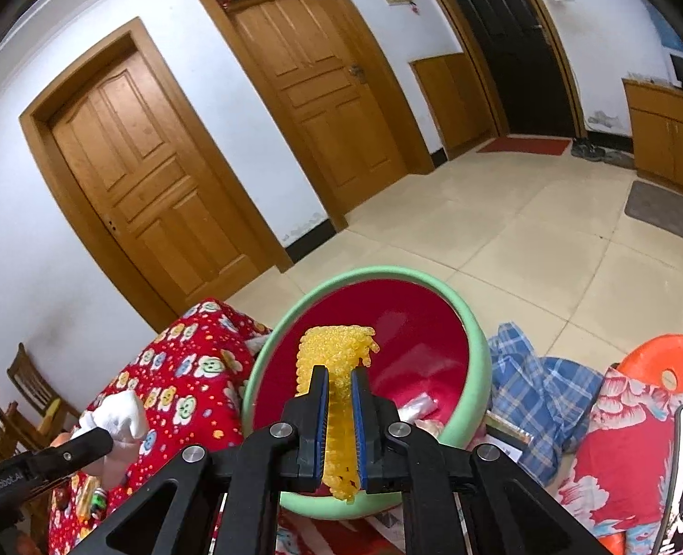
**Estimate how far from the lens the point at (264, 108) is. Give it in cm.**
142.3

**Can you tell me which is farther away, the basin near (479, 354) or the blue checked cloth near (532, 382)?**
blue checked cloth

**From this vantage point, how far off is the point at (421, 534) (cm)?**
3.8

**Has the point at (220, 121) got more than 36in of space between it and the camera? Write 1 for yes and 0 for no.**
1

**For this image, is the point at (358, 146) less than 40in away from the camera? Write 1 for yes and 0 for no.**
0

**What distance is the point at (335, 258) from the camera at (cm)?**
163.6

